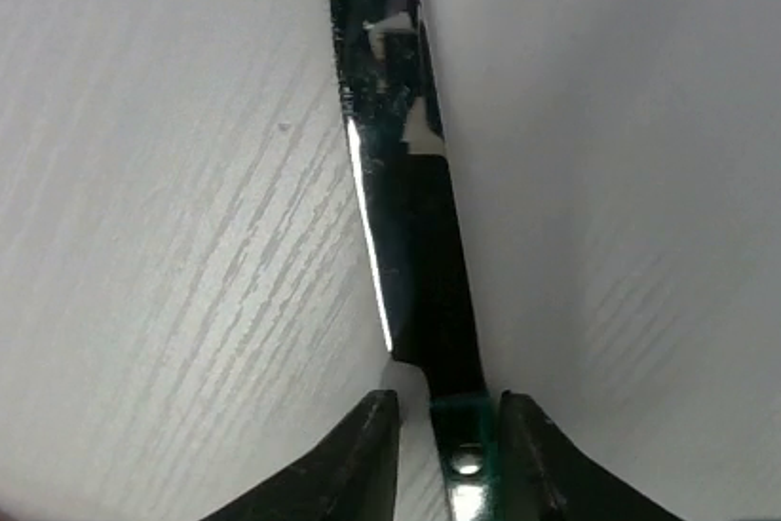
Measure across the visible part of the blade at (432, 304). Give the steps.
Real span ≈ 1.7 cm
Edge pixels: (381, 313), (469, 298)
Apparent span = √((469 - 381)² + (313 - 298)²) = 89 px
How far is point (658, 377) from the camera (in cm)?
14.7
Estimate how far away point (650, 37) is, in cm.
12.9
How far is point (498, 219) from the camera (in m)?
0.137
